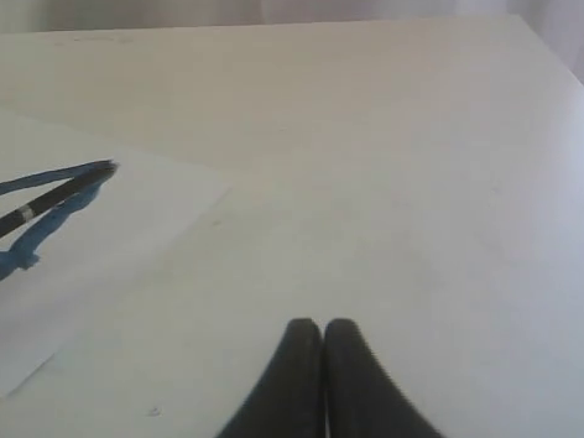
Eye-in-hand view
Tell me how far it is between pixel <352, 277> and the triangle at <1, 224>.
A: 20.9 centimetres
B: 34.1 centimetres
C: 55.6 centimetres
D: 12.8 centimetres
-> A
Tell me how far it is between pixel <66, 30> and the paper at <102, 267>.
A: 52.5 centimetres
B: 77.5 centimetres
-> A
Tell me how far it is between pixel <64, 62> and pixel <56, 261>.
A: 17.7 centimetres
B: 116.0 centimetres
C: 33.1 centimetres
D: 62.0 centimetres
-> C
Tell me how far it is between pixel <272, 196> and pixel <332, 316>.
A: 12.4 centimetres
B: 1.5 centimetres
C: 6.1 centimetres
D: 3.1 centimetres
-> A
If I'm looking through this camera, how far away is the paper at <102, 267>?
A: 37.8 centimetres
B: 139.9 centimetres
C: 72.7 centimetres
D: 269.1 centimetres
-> A
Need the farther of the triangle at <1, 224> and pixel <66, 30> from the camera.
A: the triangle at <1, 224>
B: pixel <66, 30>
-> B
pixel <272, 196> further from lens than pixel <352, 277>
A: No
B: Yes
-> B
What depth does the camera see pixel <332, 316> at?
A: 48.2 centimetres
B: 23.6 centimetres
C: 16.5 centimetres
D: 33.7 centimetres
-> D
